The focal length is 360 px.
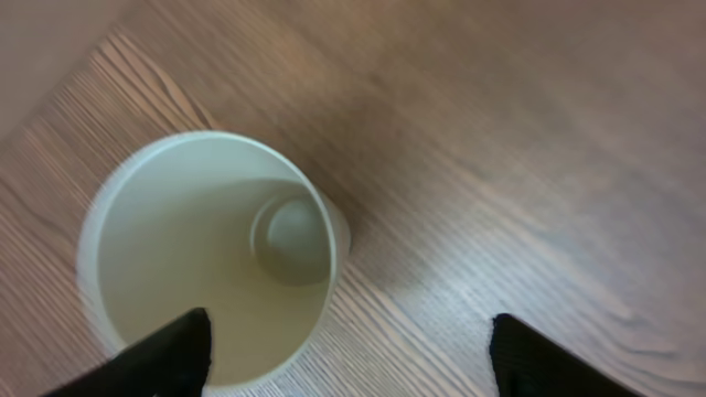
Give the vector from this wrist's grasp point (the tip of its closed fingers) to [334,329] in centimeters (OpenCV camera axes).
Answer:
(-1.4, 6.9, 18.8)

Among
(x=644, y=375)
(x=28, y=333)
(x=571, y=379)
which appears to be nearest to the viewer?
(x=571, y=379)

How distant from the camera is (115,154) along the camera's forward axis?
1.021ft

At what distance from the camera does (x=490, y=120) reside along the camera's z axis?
28.5cm

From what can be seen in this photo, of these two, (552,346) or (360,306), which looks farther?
(360,306)

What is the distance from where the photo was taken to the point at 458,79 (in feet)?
0.950

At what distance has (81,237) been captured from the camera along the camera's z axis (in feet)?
1.012

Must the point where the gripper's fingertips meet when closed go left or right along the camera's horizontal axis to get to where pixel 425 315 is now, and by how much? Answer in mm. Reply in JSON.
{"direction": "right", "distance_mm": 56}

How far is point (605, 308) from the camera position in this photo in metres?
0.268

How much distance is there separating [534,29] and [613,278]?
205 millimetres

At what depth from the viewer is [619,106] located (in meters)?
0.277

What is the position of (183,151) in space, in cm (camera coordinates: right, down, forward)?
(-6.5, -1.8, 13.6)

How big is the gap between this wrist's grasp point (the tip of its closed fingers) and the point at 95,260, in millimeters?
96

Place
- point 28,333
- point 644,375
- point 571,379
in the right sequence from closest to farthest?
point 571,379
point 644,375
point 28,333

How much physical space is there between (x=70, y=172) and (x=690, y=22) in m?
0.527

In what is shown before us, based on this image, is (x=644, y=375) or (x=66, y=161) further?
(x=66, y=161)

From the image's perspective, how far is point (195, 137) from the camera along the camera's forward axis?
12.9 centimetres

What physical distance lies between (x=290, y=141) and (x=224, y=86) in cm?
7.7

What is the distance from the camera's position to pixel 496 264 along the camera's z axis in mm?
277

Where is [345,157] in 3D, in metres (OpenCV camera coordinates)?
(-0.007, -0.035, 0.293)

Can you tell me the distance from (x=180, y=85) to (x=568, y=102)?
12.71 inches

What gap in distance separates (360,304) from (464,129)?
163mm

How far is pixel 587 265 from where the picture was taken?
0.271 m

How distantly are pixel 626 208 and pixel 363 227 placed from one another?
202mm

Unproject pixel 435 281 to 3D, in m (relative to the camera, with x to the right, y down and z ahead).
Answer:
(0.063, 0.064, 0.280)

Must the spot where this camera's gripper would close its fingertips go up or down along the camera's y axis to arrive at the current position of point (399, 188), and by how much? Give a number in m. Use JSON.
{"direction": "up", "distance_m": 0.043}

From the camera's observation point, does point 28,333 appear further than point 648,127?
Yes
